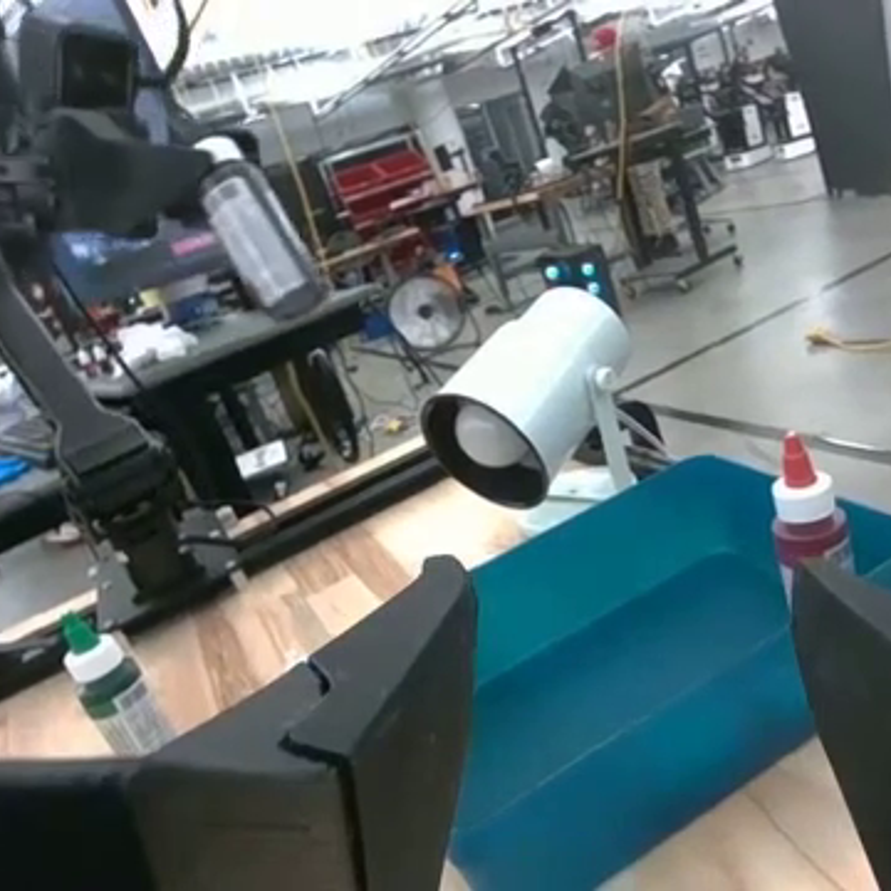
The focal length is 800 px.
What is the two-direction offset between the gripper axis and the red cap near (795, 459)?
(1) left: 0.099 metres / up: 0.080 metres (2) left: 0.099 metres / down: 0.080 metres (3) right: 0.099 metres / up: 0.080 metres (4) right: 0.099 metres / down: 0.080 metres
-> (4) right: 0.099 metres / down: 0.080 metres
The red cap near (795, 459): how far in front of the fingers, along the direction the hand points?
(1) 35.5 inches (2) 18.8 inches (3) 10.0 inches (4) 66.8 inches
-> (3) 10.0 inches
